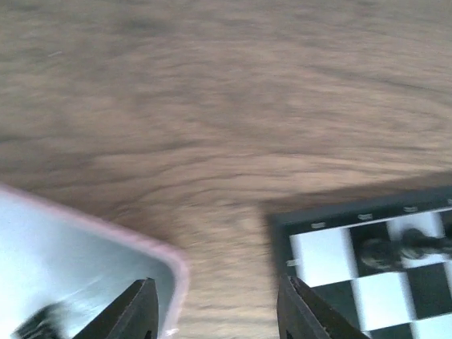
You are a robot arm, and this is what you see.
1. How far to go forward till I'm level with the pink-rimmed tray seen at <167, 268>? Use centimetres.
Roughly 9 centimetres
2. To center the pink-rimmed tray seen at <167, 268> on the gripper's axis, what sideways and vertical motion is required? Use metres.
Left: 0.03 metres, down: 0.06 metres
